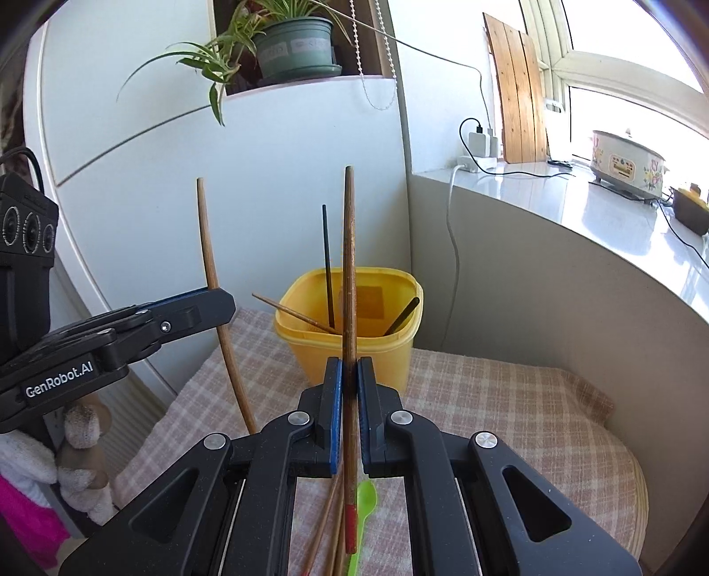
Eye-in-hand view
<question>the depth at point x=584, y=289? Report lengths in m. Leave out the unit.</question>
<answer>0.255</answer>
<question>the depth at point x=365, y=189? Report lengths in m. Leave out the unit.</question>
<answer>0.482</answer>
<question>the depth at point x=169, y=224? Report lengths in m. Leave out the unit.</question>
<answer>0.350</answer>
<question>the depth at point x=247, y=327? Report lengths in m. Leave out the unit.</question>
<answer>0.467</answer>
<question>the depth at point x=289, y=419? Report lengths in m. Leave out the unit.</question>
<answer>0.076</answer>
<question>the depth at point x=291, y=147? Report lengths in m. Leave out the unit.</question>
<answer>0.384</answer>
